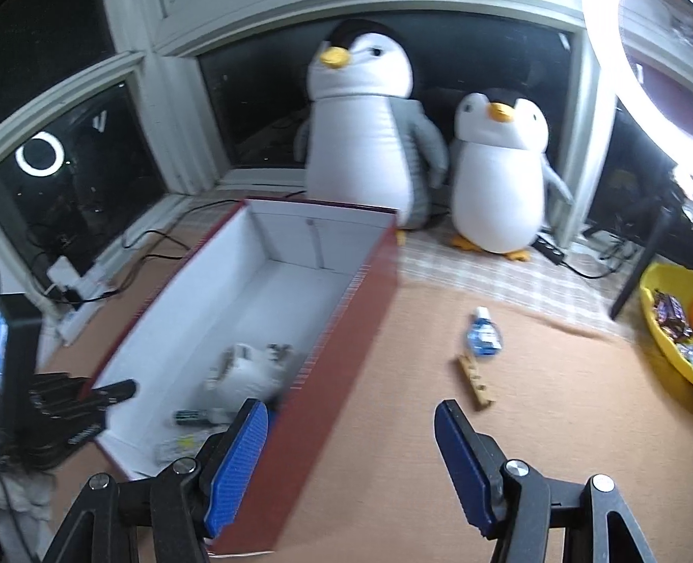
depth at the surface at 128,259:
510 millimetres
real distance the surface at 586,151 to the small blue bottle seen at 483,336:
281 millimetres
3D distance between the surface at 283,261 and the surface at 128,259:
354 millimetres
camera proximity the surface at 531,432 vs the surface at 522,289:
the surface at 531,432
